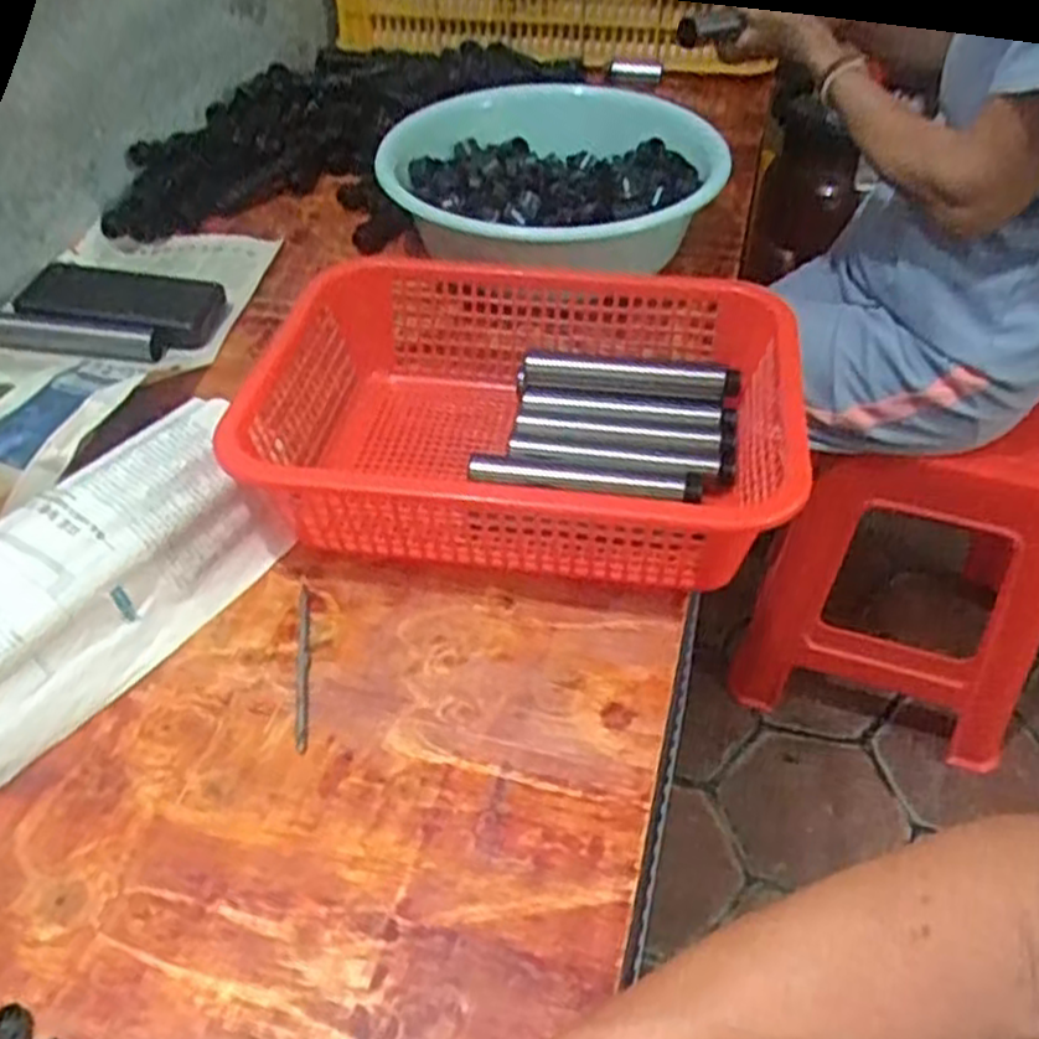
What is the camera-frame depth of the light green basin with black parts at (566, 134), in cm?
83.9
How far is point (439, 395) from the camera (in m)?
0.564
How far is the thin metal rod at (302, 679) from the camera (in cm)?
52.2
